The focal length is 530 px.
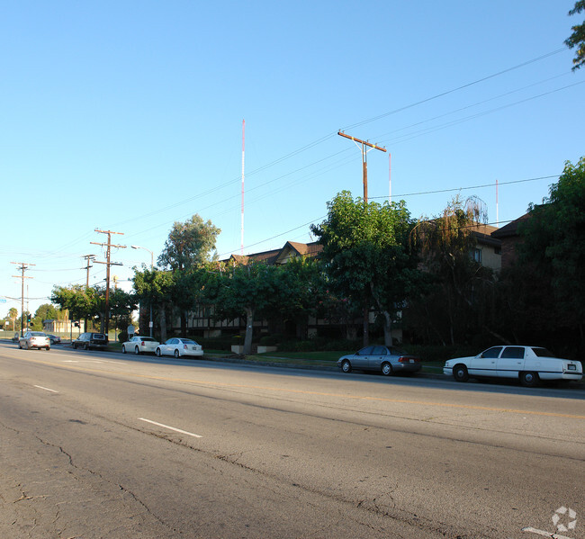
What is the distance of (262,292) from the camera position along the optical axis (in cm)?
3722

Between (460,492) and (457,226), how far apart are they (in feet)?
73.2

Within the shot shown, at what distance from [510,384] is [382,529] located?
56.1ft

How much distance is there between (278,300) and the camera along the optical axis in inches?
1512

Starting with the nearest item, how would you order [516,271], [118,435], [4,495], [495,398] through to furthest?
[4,495] → [118,435] → [495,398] → [516,271]

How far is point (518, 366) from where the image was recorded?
19.1 meters

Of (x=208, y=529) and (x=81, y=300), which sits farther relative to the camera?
(x=81, y=300)

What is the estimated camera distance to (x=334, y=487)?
5.93m

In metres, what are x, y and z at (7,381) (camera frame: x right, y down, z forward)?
(-9.43, 3.72, 17.45)

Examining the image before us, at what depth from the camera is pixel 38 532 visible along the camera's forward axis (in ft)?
15.8

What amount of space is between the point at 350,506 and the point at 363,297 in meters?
22.4

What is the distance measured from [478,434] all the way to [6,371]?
19.7 m

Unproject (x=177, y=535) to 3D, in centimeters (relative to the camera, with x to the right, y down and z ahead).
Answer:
(-101, 234, 462)

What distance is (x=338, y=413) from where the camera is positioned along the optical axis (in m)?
11.1

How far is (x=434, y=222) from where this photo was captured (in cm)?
2700

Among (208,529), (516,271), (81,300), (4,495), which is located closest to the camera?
(208,529)

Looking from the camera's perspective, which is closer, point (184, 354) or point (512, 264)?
point (512, 264)

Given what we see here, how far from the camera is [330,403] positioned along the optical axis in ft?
41.2

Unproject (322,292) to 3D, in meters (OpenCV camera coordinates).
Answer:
(2.08, 1.61, 36.28)

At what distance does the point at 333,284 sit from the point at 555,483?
21970 millimetres

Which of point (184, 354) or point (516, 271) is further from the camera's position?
point (184, 354)

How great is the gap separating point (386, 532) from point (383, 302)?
74.7ft

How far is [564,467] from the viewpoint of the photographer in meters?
6.66
